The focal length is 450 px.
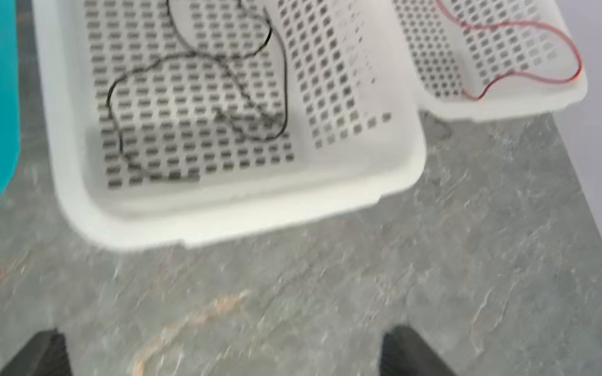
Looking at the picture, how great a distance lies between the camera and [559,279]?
1.948ft

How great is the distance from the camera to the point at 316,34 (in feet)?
1.31

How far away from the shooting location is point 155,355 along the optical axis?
0.32 m

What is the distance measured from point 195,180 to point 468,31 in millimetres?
400

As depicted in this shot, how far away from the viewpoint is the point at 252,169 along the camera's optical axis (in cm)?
38.8

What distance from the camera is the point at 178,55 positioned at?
1.194 ft

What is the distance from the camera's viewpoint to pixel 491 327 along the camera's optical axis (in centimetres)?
51.6

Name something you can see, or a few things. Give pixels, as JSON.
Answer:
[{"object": "red cable", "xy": [499, 25]}]

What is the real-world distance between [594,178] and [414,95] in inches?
17.29

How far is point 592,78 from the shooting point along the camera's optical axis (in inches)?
26.70

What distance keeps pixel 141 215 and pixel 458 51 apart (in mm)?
473

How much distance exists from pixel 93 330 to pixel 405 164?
24.1cm

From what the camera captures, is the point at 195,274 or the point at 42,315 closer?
the point at 42,315

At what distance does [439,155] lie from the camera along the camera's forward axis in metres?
0.53

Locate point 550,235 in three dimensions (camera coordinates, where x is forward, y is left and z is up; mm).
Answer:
(605, -279, -43)

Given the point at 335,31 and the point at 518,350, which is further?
the point at 518,350

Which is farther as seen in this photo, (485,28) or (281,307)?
(485,28)

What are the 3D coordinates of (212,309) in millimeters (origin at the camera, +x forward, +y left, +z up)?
(353, 69, -83)
